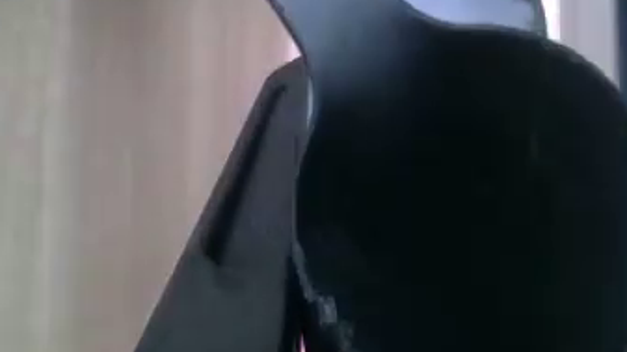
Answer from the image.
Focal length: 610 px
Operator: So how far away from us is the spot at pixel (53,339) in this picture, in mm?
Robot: 361 millimeters
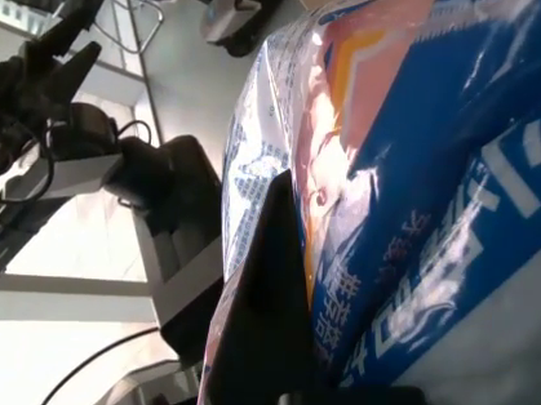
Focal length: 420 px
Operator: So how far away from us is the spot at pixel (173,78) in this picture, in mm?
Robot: 2609 millimeters
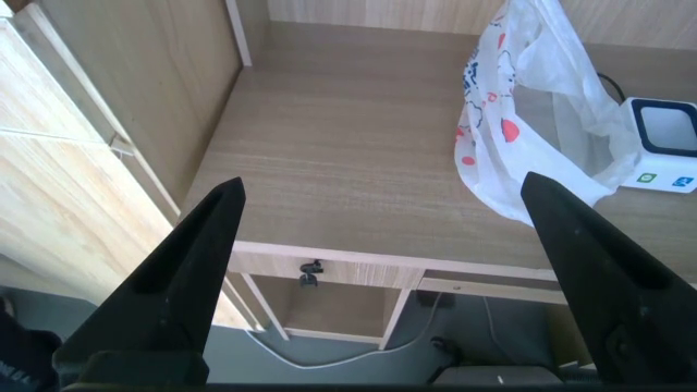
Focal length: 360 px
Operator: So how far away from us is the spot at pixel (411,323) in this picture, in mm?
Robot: 1041 millimeters
